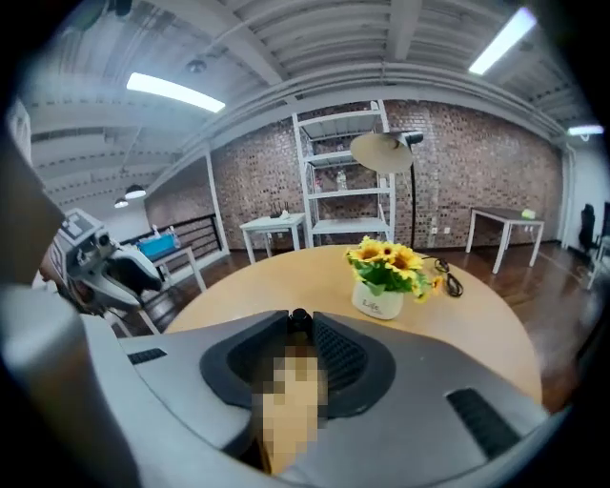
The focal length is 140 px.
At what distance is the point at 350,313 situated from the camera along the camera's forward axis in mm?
330

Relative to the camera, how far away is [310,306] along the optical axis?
377mm

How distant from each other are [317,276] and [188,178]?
14.482 feet

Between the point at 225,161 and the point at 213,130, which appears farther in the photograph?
the point at 225,161

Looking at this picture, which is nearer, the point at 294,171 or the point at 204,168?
the point at 294,171

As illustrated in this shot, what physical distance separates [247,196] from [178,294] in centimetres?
211.1

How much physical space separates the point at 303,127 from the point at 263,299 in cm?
188.7

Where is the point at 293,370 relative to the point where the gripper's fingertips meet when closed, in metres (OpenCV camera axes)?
(-0.008, 0.193, 0.104)

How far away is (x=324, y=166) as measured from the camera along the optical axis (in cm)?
203.0

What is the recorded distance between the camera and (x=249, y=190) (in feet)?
8.642

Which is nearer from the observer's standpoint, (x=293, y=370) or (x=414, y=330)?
(x=293, y=370)

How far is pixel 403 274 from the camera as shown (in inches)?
8.78

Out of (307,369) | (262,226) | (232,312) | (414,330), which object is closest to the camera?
(307,369)

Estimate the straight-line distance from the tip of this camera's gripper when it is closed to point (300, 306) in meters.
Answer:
0.308

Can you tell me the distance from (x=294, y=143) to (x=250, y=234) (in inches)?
78.05

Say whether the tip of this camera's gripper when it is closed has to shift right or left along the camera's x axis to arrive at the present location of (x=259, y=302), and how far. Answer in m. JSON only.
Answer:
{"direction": "left", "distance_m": 0.122}

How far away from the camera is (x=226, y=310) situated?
0.386 metres

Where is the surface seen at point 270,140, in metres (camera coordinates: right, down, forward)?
(-0.544, -1.712, 2.206)

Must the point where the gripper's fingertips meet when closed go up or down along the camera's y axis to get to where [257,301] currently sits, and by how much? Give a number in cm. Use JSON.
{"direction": "down", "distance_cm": 14.6}

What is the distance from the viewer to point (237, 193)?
274.3cm

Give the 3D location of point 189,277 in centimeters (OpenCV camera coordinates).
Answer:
(-207.8, 73.7, 221.8)

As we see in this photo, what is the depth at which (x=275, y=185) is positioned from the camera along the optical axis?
243.8 centimetres

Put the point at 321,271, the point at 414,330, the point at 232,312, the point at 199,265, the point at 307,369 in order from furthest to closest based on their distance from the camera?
the point at 199,265, the point at 321,271, the point at 232,312, the point at 414,330, the point at 307,369

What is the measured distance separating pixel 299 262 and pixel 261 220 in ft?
5.457

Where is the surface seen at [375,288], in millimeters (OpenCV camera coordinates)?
(145, 99, 255)

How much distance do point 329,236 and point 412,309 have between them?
6.903 feet

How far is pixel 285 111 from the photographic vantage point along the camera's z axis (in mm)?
1948
